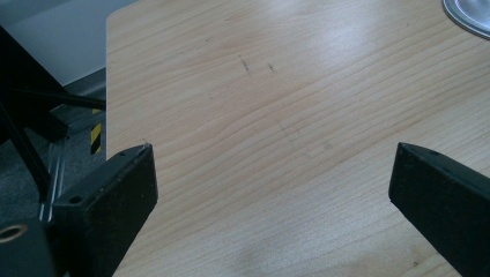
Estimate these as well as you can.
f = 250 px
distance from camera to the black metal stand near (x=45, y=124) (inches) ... 44.1
